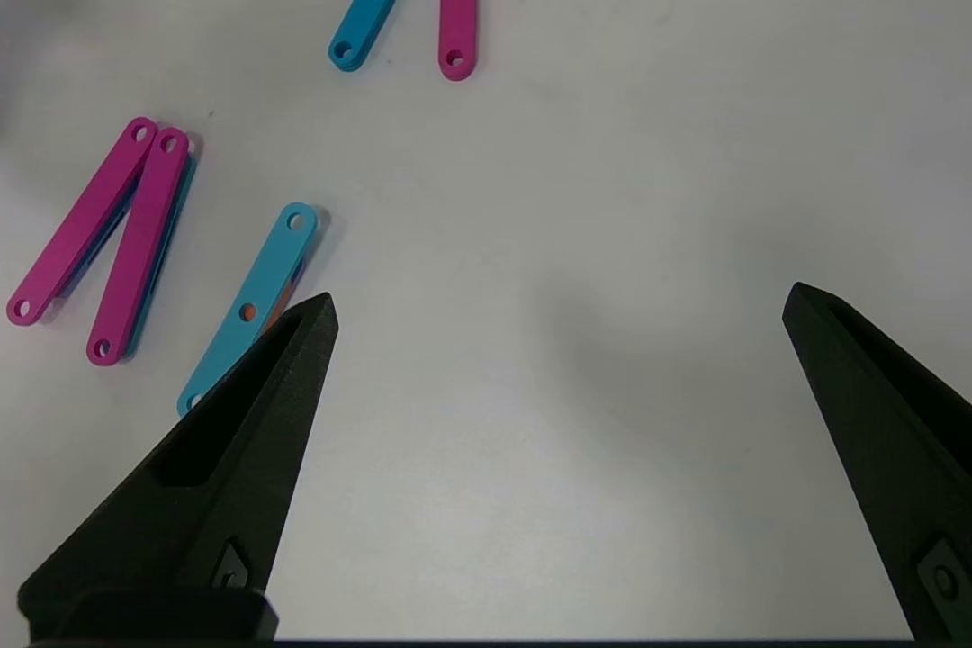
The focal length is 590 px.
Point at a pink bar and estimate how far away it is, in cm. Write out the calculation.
Position in the image: (109, 185)
Edges: (16, 324), (152, 121)
Size in pixels = sqrt((152 - 16)^2 + (324 - 121)^2) = 244 px
Physical size ≈ 12.9 cm
Distance = focal length * physical size / size in pixels = 590 * 12.9 / 244 = 31.2 cm
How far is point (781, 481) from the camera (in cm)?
23.9
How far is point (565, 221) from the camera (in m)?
0.274
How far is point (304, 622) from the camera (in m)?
0.264
